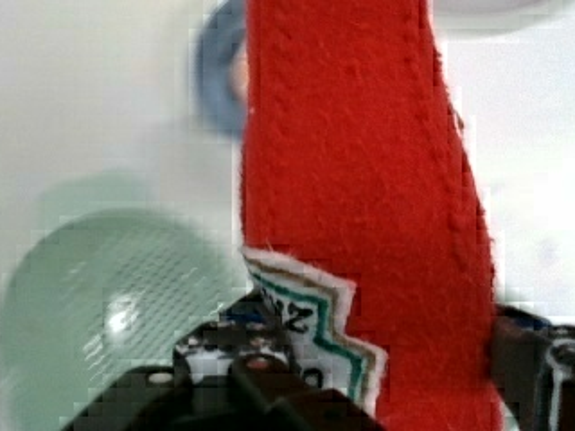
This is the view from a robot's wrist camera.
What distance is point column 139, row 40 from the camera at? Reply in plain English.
Estimated at 16.5 inches.
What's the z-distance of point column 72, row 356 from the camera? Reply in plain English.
Somewhere near 15.9 inches.
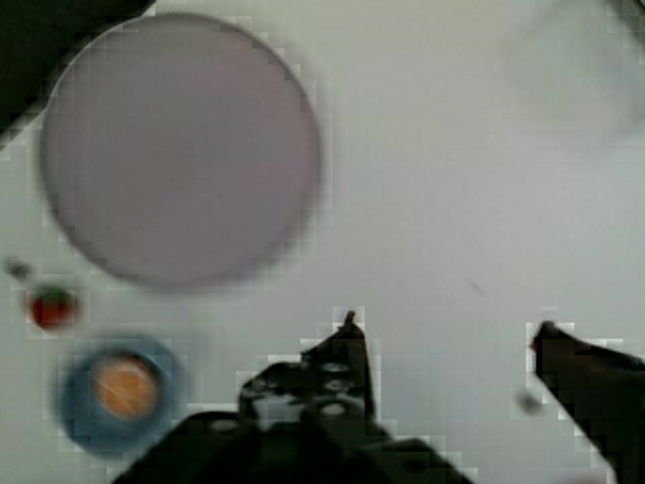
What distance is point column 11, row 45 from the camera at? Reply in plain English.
Estimated at 54.0 inches.
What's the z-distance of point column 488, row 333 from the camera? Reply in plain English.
Somewhere near 22.5 inches.
